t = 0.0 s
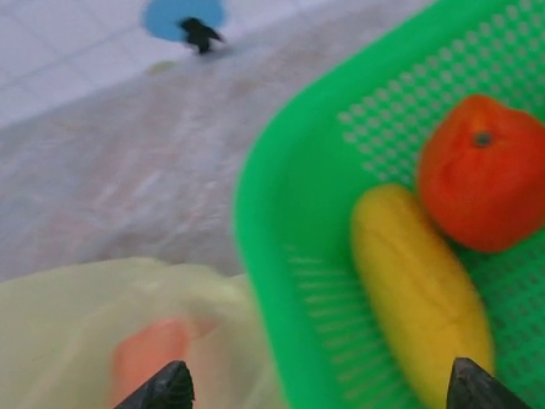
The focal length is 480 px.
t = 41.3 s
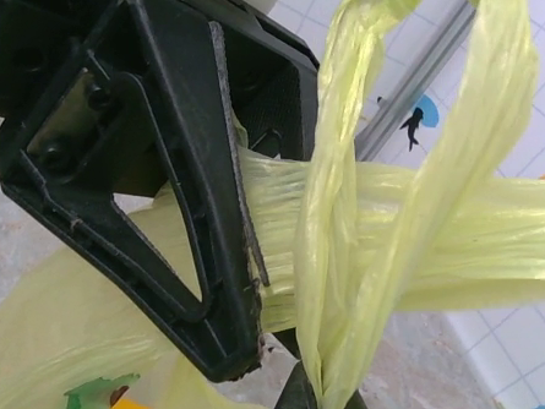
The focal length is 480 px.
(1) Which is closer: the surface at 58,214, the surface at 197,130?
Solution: the surface at 197,130
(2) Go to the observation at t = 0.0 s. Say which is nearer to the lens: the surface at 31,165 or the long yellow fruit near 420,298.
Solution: the long yellow fruit near 420,298
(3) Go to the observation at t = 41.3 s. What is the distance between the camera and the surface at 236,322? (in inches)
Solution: 3.6 inches
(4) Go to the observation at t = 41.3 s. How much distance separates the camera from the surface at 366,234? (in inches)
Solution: 3.9 inches
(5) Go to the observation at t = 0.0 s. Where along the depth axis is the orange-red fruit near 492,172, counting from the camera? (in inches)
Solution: 8.1 inches
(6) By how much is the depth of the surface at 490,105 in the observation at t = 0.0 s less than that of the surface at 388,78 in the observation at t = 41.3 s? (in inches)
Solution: 24.4 inches
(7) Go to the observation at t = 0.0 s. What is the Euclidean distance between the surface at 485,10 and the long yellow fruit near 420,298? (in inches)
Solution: 5.5 inches
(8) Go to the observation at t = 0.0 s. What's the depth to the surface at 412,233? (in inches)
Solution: 9.2 inches
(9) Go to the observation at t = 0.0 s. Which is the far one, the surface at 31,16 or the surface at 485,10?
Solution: the surface at 31,16
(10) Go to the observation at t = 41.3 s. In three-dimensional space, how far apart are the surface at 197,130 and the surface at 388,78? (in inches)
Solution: 31.6 inches
